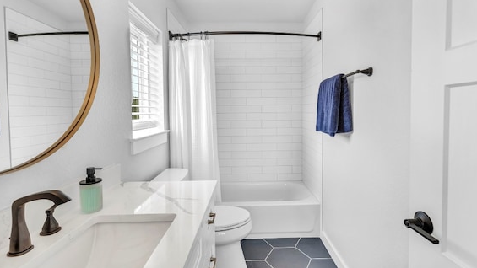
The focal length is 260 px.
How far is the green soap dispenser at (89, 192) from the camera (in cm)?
101.4
